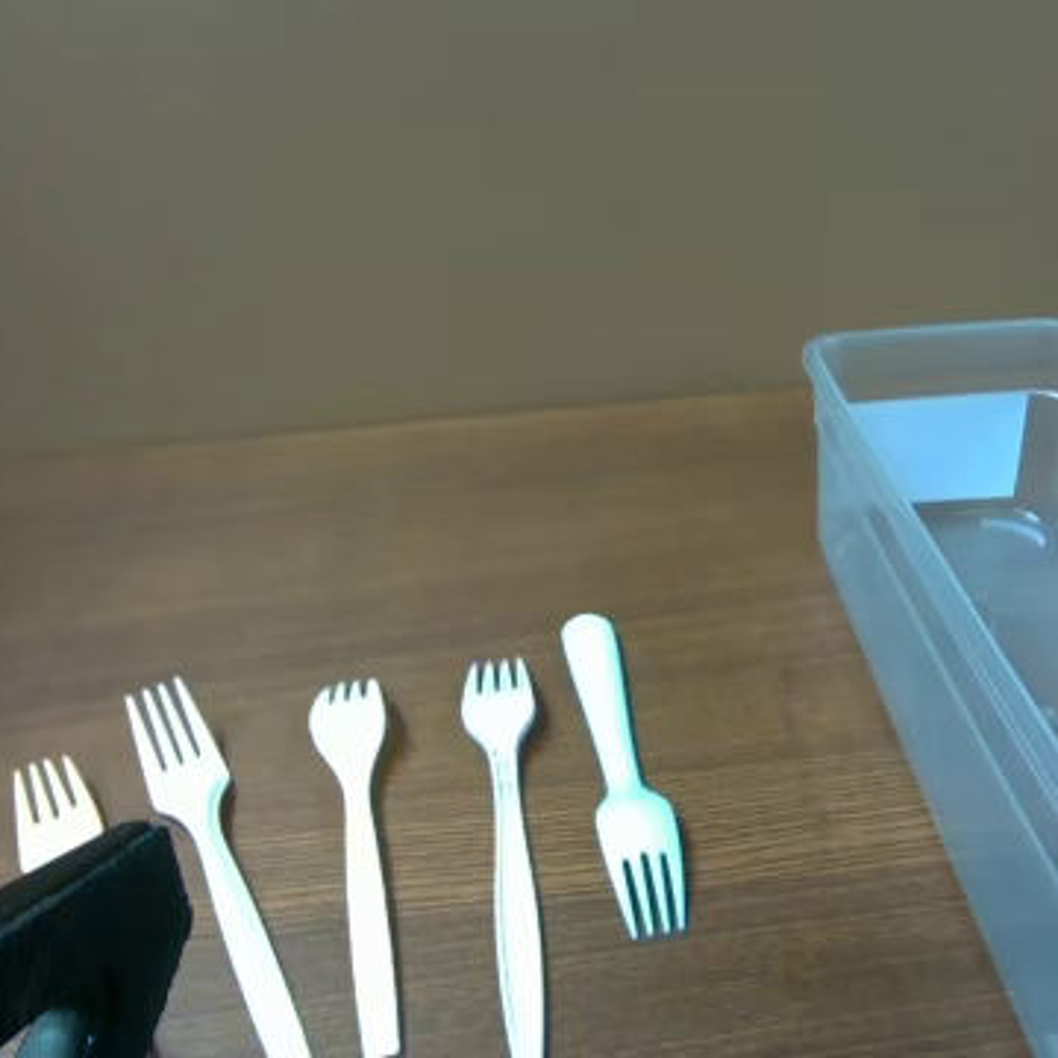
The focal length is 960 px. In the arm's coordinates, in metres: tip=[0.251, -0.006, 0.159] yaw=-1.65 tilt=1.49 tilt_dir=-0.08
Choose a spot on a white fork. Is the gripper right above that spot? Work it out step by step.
White fork: at (183, 765)
Where the gripper would land: below the picture
Gap right in the picture ≈ -0.179 m
Gap up in the picture ≈ 0.196 m
Picture right, in the arm's axes = (cos(yaw), sin(yaw)) = (cos(-1.65), sin(-1.65)) = (-0.079, -0.997)
Picture up, in the arm's axes = (-sin(yaw), cos(yaw)) = (0.997, -0.079)
Move = gap right × picture right + gap up × picture up = -0.179 × (-0.079, -0.997) + 0.196 × (0.997, -0.079) = (0.210, 0.163) m
Target = tip + move = (0.251, -0.006) + (0.210, 0.163) = (0.461, 0.157) m
Distance to move = √(0.210² + 0.163²) = 0.266 m
Lined up (within 0.02 m)? 0.266 ≥ 0.02, so no
